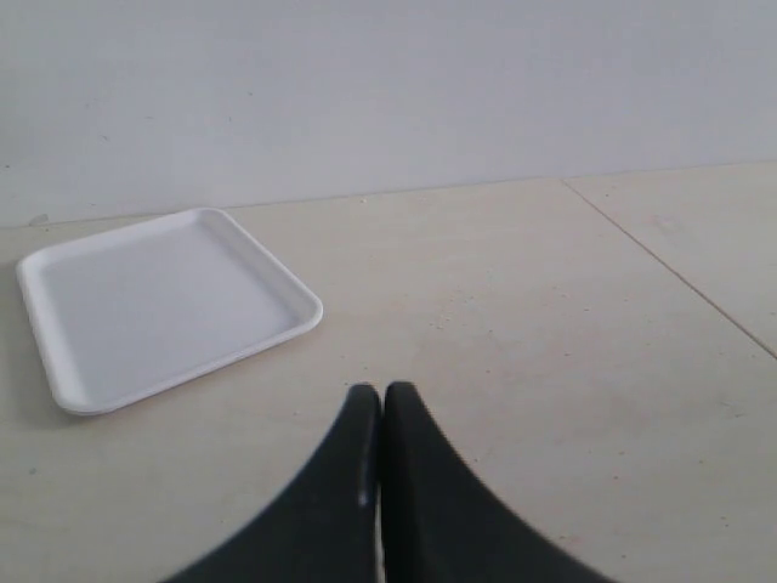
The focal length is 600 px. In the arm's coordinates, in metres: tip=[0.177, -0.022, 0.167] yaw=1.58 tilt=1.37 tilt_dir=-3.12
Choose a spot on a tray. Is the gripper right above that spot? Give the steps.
Tray: pixel (147, 306)
Spot straight below the gripper: below the image
Gap right in the image ~ -0.203 m
Gap up in the image ~ 0.325 m
Image right, in the arm's axes = (cos(yaw), sin(yaw)) = (cos(1.58), sin(1.58)) = (-0.009, 1.000)
Image up, in the arm's axes = (-sin(yaw), cos(yaw)) = (-1.000, -0.009)
Move = gap right * image right + gap up * image up = -0.203 * (-0.009, 1.000) + 0.325 * (-1.000, -0.009) = (-0.323, -0.206) m
Target = tip + move = (0.177, -0.022) + (-0.323, -0.206) = (-0.146, -0.228) m
Distance to move = sqrt((-0.323)**2 + (-0.206)**2) = 0.383 m
Lined up (within 0.02 m)? 0.383 >= 0.02, so no
